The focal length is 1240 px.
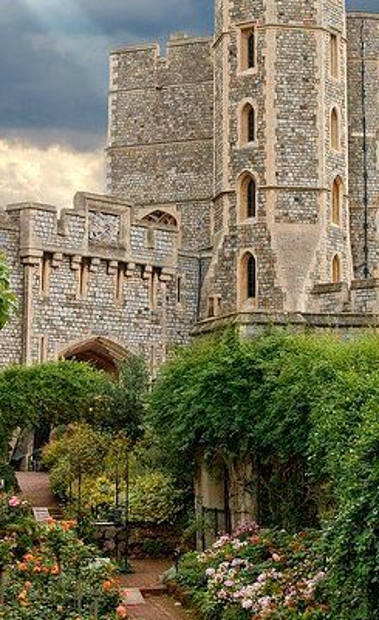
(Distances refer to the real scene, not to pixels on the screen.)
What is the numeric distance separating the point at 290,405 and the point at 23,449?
12.7 meters

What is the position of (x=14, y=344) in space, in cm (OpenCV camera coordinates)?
(-408, 79, 2899)

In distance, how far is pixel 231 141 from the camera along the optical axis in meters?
34.4

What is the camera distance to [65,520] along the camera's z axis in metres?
19.7

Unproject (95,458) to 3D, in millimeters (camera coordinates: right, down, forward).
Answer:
(-1761, 2772, 23216)

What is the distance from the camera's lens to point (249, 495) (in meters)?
17.9

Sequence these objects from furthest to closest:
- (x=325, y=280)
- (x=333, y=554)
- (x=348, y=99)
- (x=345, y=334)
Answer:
1. (x=348, y=99)
2. (x=325, y=280)
3. (x=345, y=334)
4. (x=333, y=554)

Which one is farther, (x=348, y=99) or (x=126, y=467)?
(x=348, y=99)

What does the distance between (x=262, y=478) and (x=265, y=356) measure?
1739mm

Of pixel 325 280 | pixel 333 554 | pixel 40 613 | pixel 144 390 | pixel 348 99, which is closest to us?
pixel 333 554

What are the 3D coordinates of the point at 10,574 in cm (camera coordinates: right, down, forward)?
(-217, 320, 1511)

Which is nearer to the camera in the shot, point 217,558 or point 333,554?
point 333,554

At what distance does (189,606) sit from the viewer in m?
15.8

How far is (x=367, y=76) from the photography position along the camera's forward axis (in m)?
40.2

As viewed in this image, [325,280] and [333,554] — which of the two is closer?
[333,554]

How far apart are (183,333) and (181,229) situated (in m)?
8.65

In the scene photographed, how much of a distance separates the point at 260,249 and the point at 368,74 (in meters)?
9.73

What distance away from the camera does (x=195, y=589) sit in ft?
52.3

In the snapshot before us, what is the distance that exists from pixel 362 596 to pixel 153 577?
878 centimetres

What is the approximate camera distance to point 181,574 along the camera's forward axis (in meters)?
16.8

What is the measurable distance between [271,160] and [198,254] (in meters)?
3.40

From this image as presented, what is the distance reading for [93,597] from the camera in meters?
13.6

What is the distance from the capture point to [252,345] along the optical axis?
1804 centimetres
